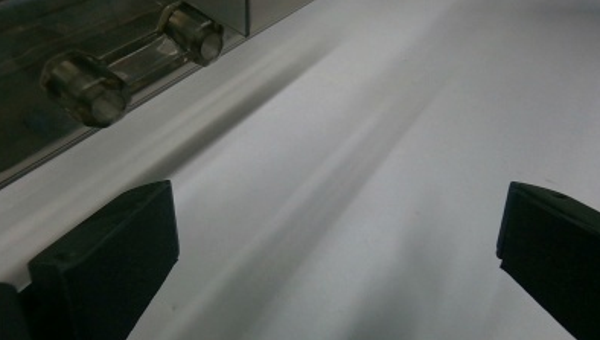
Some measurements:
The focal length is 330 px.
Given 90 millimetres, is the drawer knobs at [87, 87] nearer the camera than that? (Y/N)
Y
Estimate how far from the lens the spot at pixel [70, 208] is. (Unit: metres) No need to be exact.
0.14 metres
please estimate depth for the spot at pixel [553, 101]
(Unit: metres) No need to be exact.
0.20 metres
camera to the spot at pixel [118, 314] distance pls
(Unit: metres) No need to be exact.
0.07 metres
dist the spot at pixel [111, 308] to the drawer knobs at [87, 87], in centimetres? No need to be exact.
4 centimetres
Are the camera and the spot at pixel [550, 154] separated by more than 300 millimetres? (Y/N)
N
